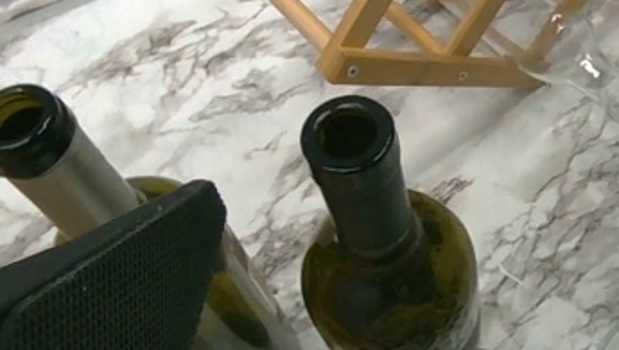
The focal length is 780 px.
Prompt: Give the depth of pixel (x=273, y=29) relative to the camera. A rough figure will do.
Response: 66 cm.

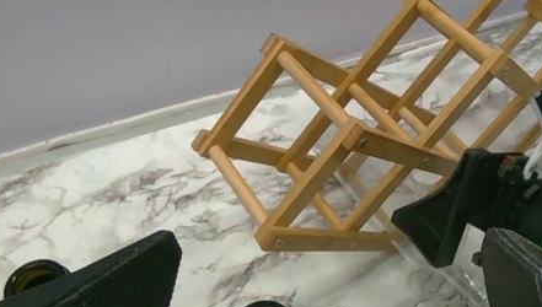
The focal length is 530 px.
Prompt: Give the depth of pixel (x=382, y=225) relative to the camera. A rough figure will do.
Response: 53 cm.

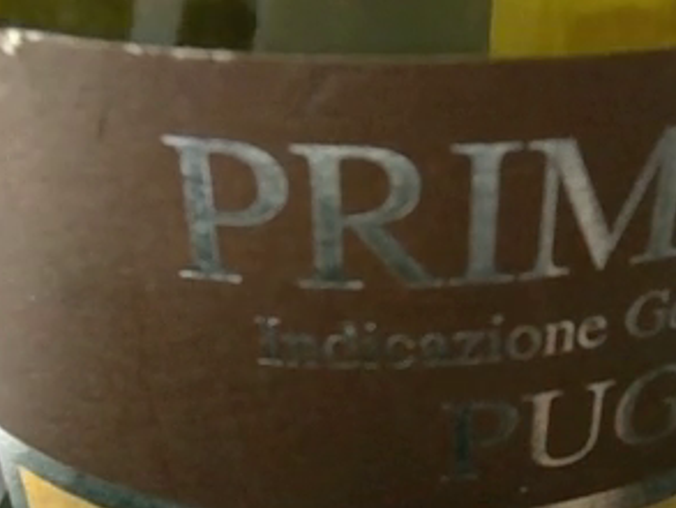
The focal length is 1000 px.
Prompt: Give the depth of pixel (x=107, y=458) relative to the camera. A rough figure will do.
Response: 6 cm.

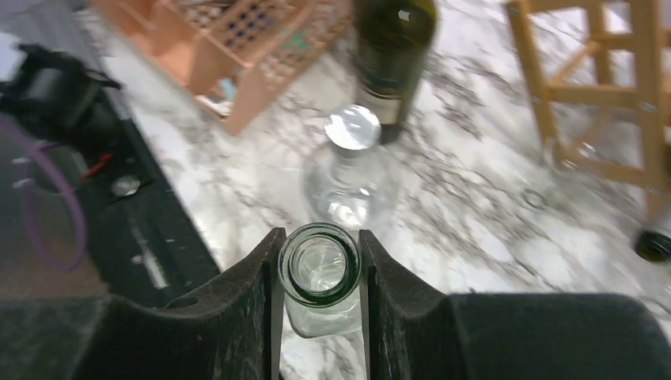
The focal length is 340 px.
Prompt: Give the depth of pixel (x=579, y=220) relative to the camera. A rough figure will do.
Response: 43 cm.

